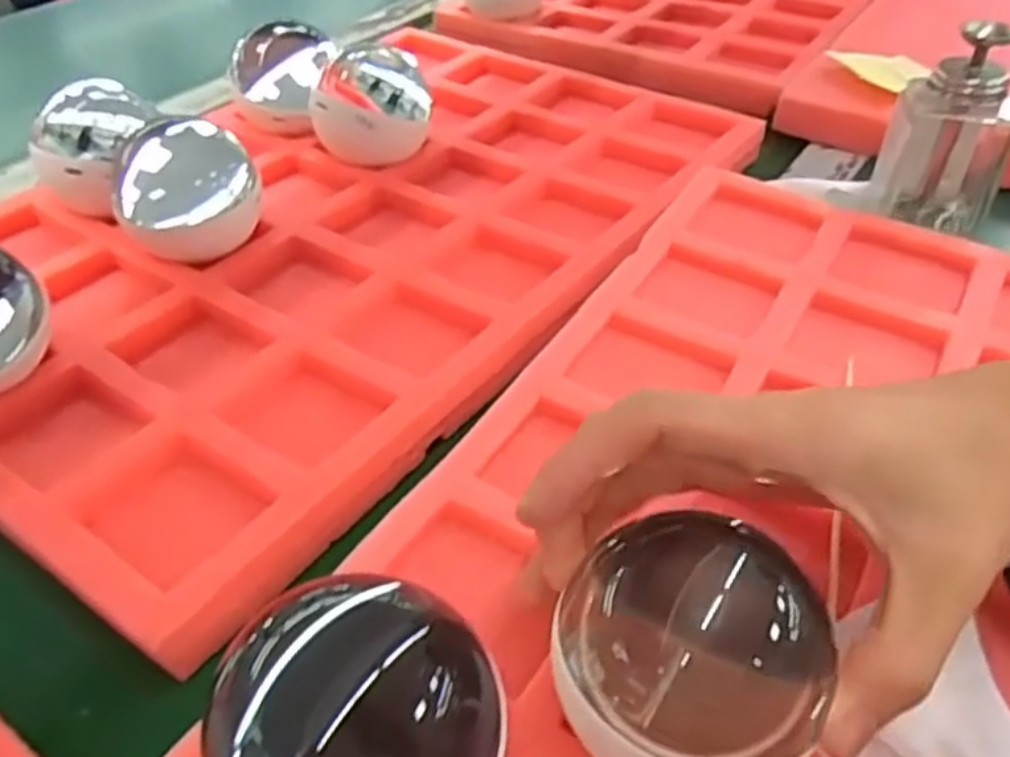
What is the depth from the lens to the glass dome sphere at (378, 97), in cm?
52.9
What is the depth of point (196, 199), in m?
0.413
